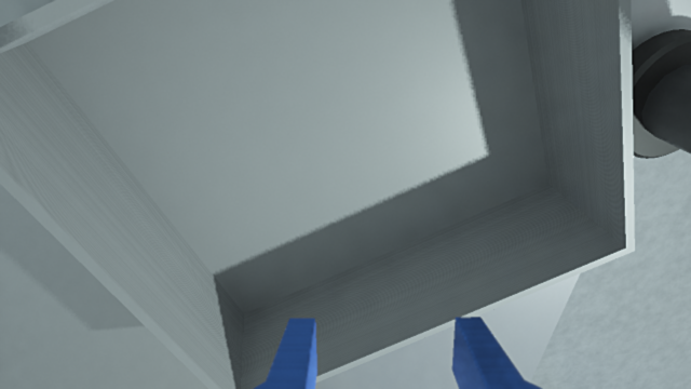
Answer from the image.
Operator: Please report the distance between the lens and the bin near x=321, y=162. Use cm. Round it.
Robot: 29 cm
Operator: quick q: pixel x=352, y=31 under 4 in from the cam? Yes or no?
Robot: no
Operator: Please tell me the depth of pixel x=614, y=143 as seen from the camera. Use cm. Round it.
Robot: 23 cm
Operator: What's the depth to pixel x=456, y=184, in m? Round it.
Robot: 0.32 m
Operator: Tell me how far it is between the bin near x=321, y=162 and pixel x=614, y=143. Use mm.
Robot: 174 mm
